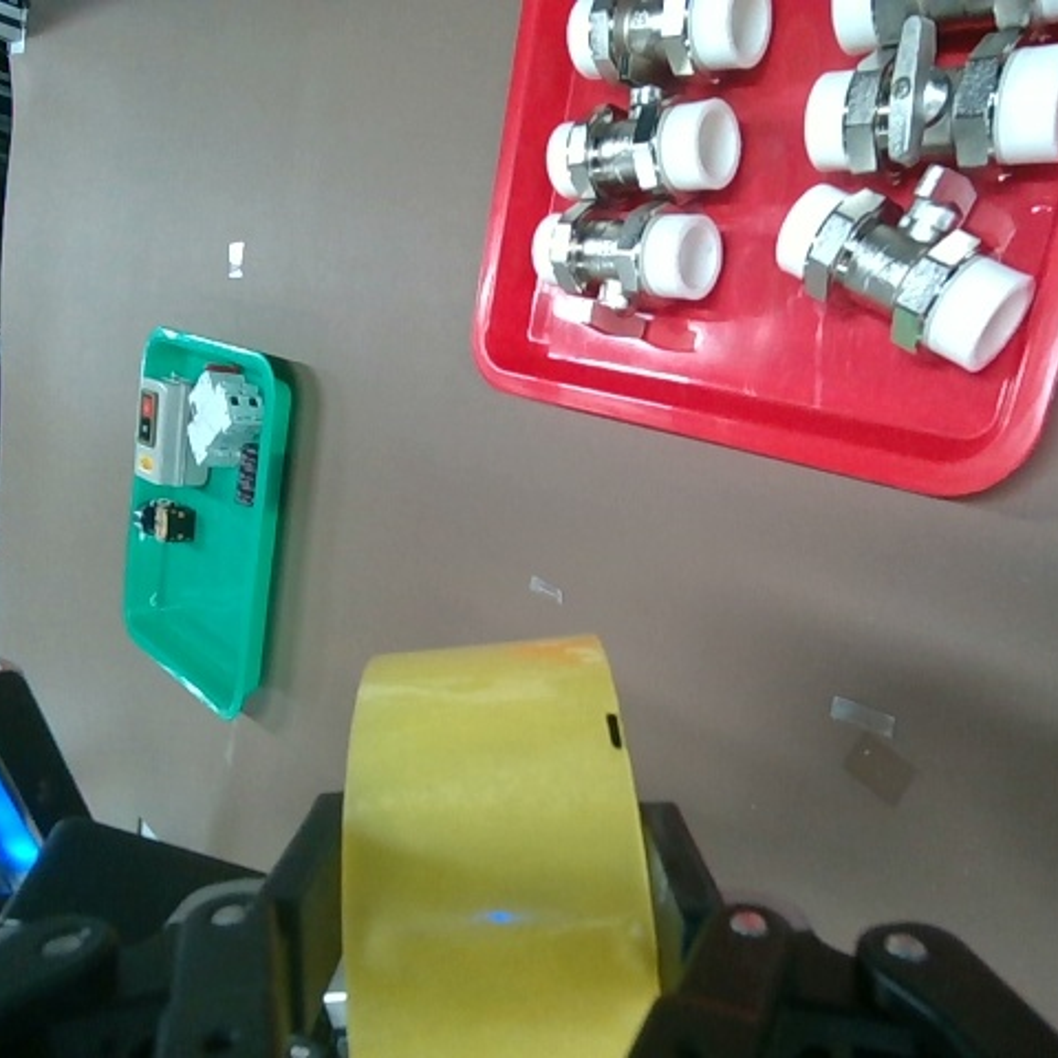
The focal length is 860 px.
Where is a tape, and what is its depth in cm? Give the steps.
Pixel: (497, 891)
Endpoints: (344, 859), (643, 844)
Size in the image = sqrt((643 - 344)**2 + (859 - 844)**2) = 299 px
Real size ~ 4.8 cm
Depth = focal length * real size / size in the image = 860 * 4.8 / 299 = 13.8 cm
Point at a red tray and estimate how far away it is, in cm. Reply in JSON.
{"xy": [761, 369], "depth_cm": 42.9}
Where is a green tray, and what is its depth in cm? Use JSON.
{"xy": [197, 596], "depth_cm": 85.5}
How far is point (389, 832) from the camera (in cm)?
13.9
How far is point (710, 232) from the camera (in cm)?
42.6
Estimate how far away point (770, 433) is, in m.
0.41
